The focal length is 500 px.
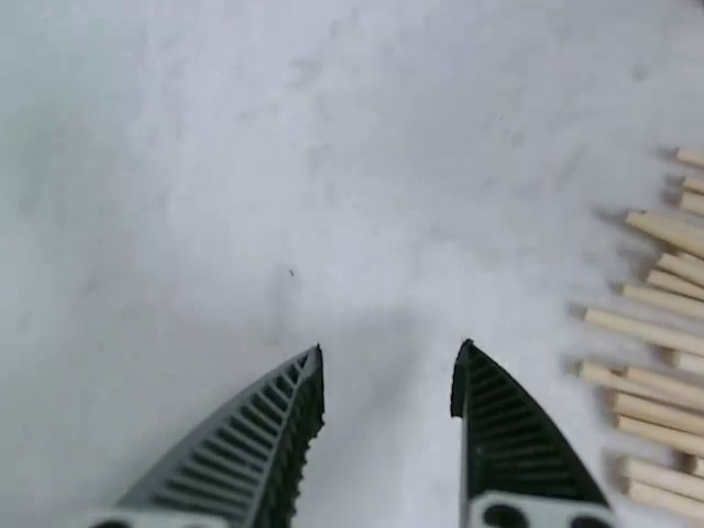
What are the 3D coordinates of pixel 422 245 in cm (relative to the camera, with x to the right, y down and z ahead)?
(2.3, -0.3, 14.1)

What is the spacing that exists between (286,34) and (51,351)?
0.370 feet

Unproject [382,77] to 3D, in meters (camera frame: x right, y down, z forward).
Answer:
(0.012, -0.053, 0.148)

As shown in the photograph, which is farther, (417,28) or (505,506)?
(417,28)

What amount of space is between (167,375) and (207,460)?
5.7cm

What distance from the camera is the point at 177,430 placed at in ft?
0.444

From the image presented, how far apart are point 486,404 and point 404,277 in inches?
1.94

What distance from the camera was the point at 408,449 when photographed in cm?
13.4

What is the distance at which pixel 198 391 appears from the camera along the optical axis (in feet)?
0.448

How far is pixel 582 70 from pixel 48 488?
0.619 ft

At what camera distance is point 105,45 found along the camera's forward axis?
150 millimetres

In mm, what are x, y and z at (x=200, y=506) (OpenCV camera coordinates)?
(-21, 38, 77)

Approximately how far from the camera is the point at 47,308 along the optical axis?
0.460ft

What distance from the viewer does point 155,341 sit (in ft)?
0.455

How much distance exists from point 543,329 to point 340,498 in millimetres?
71

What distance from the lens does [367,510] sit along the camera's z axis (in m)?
0.132

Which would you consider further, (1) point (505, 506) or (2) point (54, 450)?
(2) point (54, 450)

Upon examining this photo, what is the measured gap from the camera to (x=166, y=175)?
145mm

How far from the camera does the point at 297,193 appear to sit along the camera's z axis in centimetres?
14.4

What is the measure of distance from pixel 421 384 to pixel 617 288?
0.197 feet
